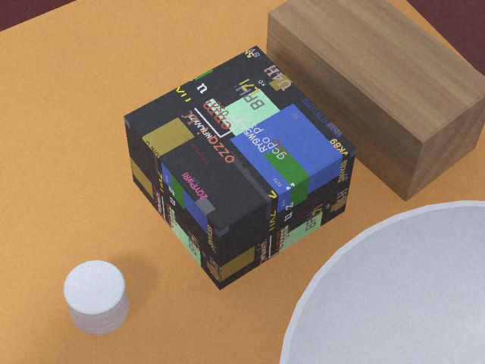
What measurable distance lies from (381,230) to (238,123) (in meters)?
0.082

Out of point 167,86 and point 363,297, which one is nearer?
point 363,297

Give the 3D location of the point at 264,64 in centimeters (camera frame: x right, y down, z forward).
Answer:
(1.1, -5.7, 44.8)

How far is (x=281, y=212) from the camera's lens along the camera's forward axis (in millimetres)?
420

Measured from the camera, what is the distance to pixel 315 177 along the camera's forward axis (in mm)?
416

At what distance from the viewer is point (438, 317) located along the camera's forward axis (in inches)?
16.65

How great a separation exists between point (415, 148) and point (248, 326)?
0.114 meters

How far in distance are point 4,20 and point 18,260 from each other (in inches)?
54.21

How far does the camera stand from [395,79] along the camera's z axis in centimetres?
44.7

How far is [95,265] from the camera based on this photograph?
0.421m

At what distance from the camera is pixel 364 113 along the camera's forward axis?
452 mm

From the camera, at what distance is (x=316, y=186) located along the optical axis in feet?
1.388

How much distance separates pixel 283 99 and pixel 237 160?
41mm

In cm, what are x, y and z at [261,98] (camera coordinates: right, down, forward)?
(0.9, -3.9, 43.5)

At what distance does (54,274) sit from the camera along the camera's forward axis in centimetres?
44.4

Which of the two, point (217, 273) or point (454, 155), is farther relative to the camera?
point (454, 155)

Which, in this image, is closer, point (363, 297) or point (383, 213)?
point (363, 297)
